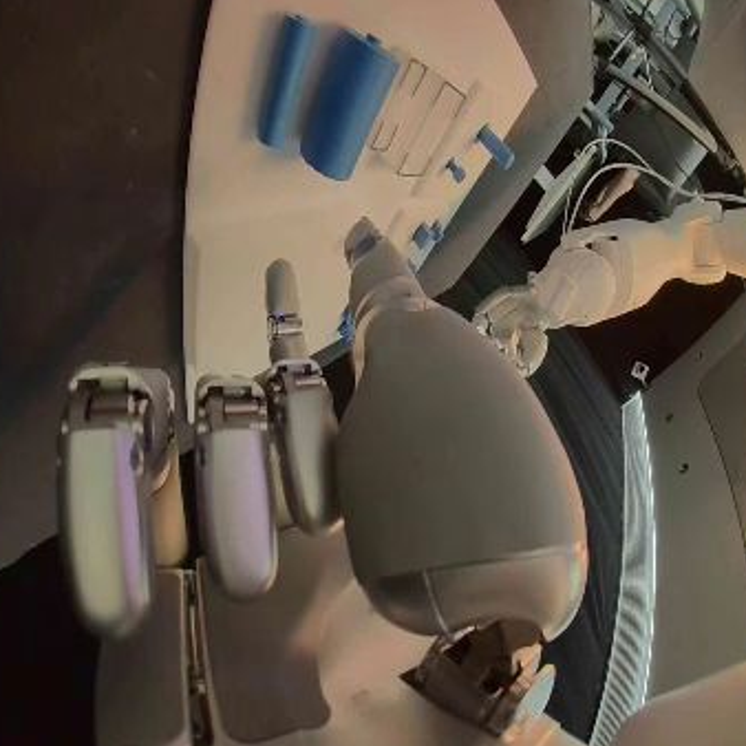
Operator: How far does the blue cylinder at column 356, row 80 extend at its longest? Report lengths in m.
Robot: 0.062
